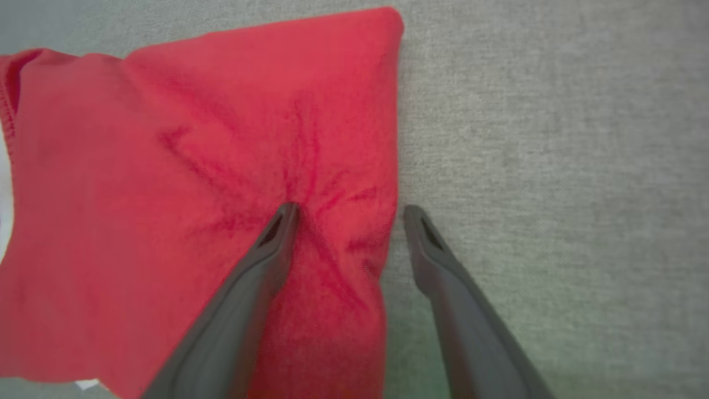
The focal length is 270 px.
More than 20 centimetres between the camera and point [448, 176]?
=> No.
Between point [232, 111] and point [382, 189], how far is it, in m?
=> Approximately 0.066 metres.
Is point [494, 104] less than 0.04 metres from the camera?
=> No.
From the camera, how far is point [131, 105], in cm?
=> Approximately 11.3 centimetres.
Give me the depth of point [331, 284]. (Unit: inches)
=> Approximately 3.7 inches.
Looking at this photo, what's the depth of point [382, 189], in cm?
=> Approximately 9.3 centimetres.
